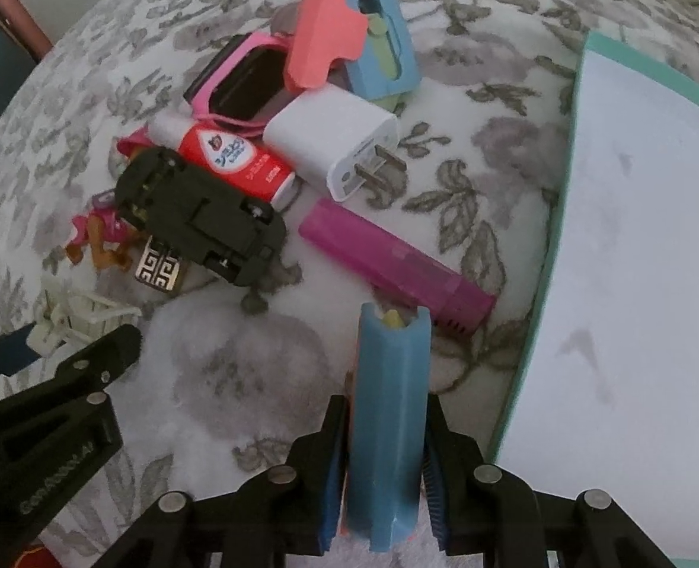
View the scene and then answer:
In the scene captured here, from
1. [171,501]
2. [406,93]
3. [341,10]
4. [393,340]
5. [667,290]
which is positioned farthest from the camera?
[406,93]

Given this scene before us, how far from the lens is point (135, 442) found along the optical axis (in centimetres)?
14.3

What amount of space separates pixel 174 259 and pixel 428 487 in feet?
0.445

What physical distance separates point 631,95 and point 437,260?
0.521ft

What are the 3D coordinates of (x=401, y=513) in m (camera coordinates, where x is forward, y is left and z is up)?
(0.080, -0.012, -0.059)

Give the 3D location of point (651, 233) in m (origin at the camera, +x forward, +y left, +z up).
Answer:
(0.120, -0.132, 0.025)

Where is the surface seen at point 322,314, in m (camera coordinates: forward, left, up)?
(0.143, 0.011, -0.012)

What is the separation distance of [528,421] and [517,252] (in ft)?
0.215

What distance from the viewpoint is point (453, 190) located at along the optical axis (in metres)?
0.148

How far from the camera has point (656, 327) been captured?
0.109 meters

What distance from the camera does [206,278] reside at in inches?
6.27

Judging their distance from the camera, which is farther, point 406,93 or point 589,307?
point 406,93

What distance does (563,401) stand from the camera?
0.112 meters

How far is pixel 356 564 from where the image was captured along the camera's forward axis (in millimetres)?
110

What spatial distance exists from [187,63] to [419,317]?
26.6cm

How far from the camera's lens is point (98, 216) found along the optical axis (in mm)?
149

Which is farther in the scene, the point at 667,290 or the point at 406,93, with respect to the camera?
the point at 406,93

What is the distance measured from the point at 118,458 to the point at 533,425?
19.1cm

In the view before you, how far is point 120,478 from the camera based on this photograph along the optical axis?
5.48 inches

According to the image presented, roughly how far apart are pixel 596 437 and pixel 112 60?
0.494 metres

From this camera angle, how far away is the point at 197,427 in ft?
0.458

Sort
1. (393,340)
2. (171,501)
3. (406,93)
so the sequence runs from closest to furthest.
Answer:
(171,501), (393,340), (406,93)

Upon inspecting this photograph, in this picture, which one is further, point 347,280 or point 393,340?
point 347,280
